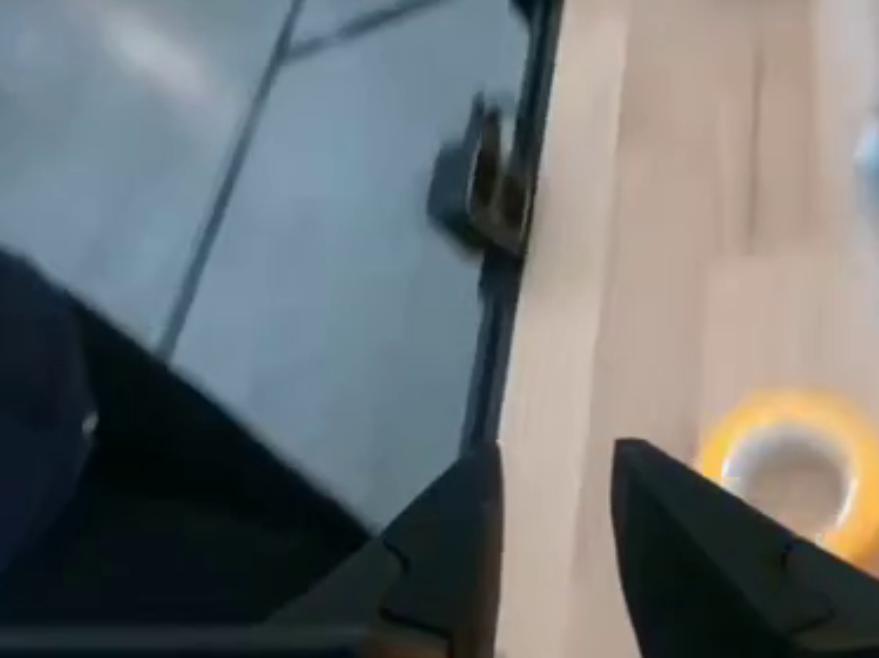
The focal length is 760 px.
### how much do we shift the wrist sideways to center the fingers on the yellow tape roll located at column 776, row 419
right 0.089 meters

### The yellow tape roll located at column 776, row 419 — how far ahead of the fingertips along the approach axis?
0.132 meters

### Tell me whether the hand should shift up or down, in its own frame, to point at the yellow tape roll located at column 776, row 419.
down

